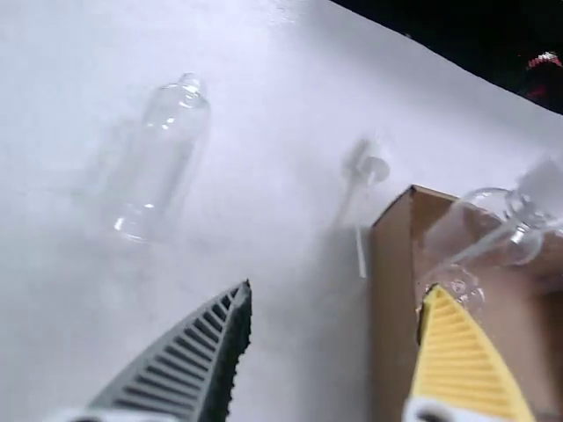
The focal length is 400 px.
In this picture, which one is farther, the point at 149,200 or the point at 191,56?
the point at 191,56

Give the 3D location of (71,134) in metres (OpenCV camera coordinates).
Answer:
(-0.128, -0.047, 0.242)

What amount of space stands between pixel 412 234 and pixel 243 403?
123 mm

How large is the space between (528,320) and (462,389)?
0.233 metres

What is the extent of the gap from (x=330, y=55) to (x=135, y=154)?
21.0 cm

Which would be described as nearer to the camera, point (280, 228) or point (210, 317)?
point (210, 317)

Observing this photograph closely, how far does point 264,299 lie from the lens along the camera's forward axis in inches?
8.88

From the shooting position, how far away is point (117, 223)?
0.222 meters

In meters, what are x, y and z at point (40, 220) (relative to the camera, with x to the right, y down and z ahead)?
(-0.128, 0.004, 0.210)

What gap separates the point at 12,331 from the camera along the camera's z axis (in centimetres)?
18.1

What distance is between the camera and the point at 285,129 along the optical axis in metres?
0.300

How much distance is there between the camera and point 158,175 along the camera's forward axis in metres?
0.246

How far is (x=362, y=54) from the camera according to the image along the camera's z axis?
0.384m

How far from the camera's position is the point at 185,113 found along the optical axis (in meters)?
0.278

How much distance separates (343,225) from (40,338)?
0.183m

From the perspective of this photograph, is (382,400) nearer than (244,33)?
Yes

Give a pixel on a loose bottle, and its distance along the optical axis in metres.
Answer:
[157, 157], 0.252 metres

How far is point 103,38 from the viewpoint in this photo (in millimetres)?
291
